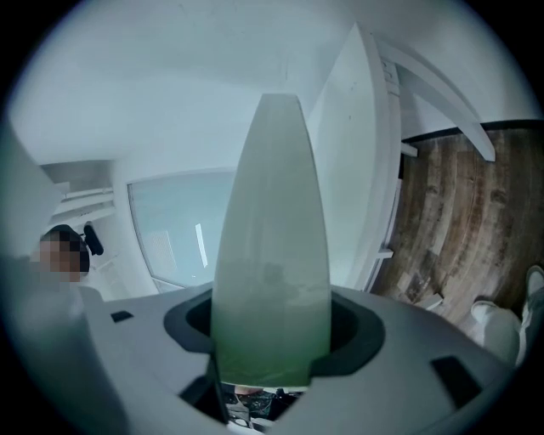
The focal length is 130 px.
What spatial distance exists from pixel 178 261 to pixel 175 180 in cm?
73.3

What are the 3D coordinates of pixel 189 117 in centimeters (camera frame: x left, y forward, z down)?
(44.2, 49.2, -52.1)

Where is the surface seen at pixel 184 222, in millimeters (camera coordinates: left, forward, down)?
(715, 884, 34)

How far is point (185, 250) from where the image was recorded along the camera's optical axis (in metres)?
0.955

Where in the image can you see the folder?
(271,238)

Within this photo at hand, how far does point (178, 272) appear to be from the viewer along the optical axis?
40.92 inches

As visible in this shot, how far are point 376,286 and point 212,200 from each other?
5.122 feet

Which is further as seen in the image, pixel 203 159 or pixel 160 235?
pixel 160 235

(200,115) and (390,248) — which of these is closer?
(200,115)

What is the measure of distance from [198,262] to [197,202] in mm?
523

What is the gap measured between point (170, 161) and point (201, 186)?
33.2cm

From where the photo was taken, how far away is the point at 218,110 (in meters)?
0.481

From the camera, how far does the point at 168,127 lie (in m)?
0.525

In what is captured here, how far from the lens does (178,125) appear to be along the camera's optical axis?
542 mm

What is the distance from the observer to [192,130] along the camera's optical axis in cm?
64.3

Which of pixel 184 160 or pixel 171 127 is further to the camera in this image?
pixel 184 160

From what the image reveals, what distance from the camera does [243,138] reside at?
68.8cm

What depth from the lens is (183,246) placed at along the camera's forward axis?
94.7cm
